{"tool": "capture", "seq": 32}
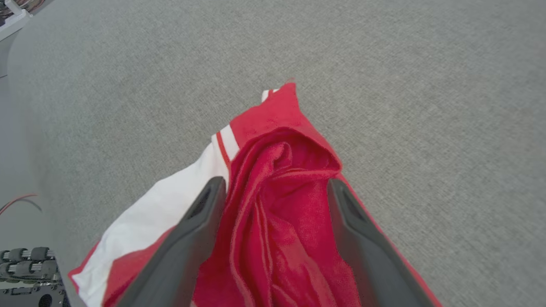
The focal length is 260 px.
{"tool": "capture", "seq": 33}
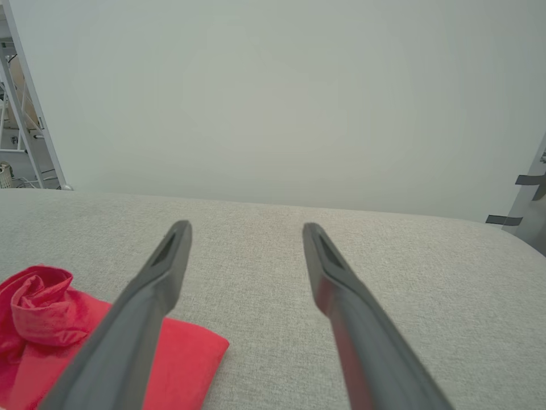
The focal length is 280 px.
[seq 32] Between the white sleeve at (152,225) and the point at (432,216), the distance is 0.165 m.
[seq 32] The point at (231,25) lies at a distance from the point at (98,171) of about 0.181 m.
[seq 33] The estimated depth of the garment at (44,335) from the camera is 0.177 m.
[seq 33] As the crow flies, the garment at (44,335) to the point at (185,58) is 0.593 m.
